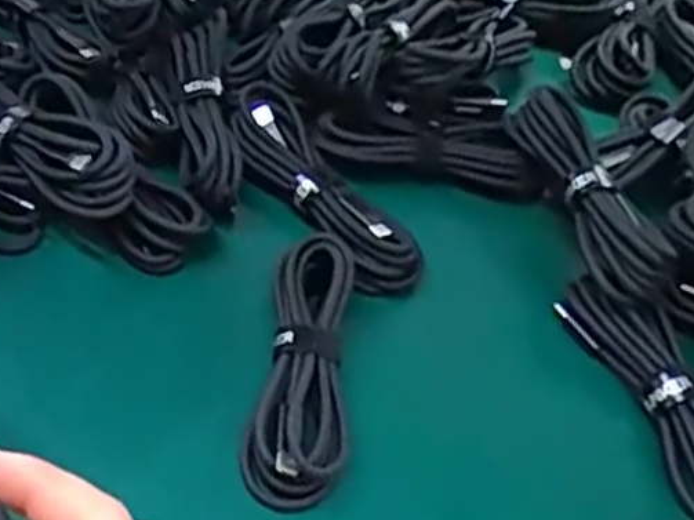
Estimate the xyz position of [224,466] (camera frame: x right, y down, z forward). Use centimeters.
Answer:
(-4.4, 7.4, 33.4)

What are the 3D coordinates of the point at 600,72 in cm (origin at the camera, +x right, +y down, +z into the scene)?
(12.7, -9.5, 51.2)

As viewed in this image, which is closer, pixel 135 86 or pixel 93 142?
pixel 93 142

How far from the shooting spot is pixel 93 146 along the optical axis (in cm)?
36.5

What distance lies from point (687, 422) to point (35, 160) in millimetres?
272

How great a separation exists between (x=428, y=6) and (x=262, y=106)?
0.108 metres

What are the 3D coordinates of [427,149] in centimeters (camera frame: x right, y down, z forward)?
(3.5, -5.0, 44.5)

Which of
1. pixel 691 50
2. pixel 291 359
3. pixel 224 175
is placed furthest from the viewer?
pixel 691 50

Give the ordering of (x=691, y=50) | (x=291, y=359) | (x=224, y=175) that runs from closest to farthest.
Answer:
(x=291, y=359)
(x=224, y=175)
(x=691, y=50)

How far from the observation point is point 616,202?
40.9 centimetres

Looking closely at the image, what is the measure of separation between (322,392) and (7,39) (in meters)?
0.233

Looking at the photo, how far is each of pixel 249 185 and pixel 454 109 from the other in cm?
11.0

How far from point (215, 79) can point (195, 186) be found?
61 mm

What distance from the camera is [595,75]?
1.675 feet

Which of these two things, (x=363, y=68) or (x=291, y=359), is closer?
(x=291, y=359)

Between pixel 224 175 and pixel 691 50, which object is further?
pixel 691 50

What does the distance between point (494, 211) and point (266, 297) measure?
134 millimetres

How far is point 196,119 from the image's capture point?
1.358ft

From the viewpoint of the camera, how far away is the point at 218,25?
45.7 cm

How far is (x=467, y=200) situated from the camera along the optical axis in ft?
1.506

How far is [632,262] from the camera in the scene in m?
0.401

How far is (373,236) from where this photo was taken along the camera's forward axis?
0.400 meters

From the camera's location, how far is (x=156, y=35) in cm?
46.2
